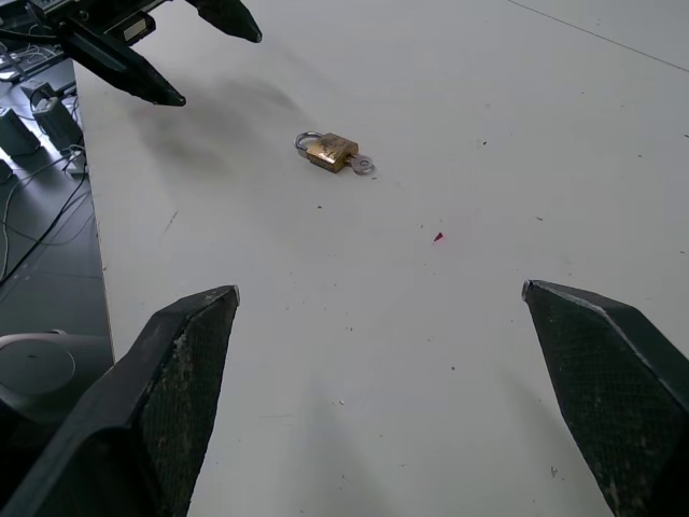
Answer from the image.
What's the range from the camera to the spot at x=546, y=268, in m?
Roughly 0.180 meters
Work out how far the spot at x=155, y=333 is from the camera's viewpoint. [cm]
Roughly 7.1 centimeters
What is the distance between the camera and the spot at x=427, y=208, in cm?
Roughly 21.5 centimeters
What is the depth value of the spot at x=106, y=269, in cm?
Roughly 22.1 centimeters
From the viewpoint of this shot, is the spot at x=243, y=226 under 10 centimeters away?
No
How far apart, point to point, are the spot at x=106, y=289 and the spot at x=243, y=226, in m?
Roughly 0.076 meters
